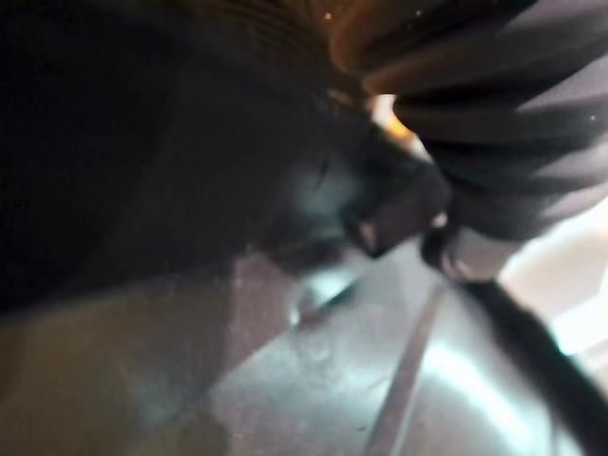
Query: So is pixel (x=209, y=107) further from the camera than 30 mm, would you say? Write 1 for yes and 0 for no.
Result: 1
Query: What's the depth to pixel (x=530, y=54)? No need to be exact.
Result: 7 cm
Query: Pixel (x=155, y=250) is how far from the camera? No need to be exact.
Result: 8 cm
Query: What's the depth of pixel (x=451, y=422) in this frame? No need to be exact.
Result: 12 cm
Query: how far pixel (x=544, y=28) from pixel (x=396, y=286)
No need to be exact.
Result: 13 cm
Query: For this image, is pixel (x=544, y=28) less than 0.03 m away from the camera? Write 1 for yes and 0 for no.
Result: 0
